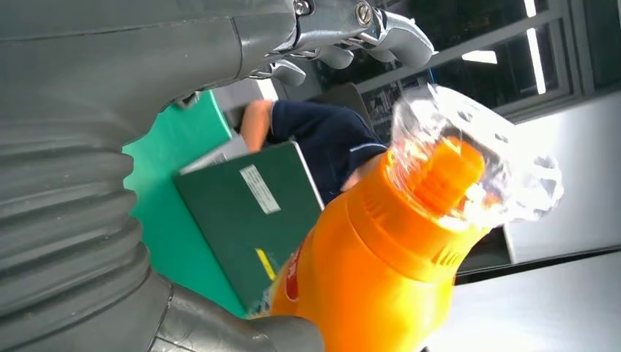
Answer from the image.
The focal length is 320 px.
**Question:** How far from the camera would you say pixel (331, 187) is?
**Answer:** 27.5 in

